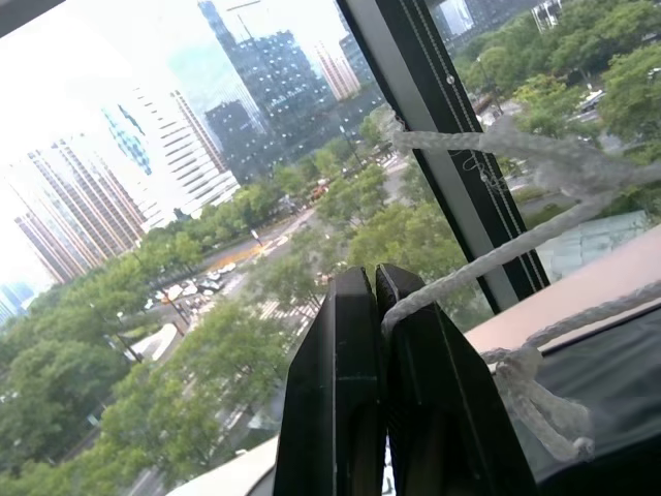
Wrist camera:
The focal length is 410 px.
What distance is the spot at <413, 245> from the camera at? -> 95.9 cm
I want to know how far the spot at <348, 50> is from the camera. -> 79.9 cm
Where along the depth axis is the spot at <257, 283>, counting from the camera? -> 93.7 cm
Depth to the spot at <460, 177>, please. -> 78.5 cm
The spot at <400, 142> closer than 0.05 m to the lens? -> no
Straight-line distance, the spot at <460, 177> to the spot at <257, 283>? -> 49.4 cm
